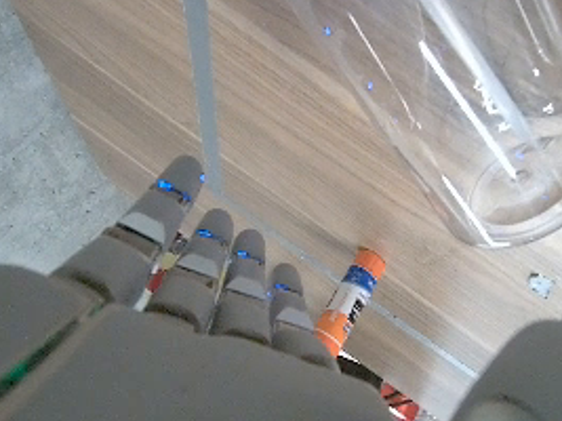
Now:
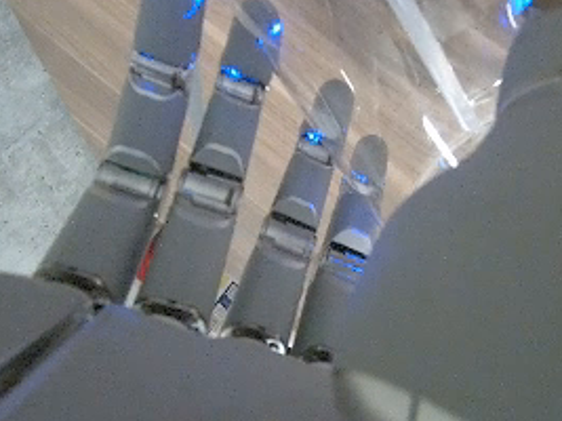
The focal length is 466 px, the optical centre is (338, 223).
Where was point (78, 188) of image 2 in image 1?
[79, 191]
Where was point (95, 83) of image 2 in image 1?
[102, 80]
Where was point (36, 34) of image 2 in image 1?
[40, 34]
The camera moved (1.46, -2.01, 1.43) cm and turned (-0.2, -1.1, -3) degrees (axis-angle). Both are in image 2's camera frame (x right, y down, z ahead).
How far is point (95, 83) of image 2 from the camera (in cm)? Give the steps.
Same point in image 1: (102, 80)
Lens distortion: small, but non-square pixels can throw off triangulation
Estimated depth ≈ 43.0 cm
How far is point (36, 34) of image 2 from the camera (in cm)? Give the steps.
Same point in image 1: (40, 34)
Lens distortion: small, but non-square pixels can throw off triangulation
Estimated depth ≈ 43.1 cm
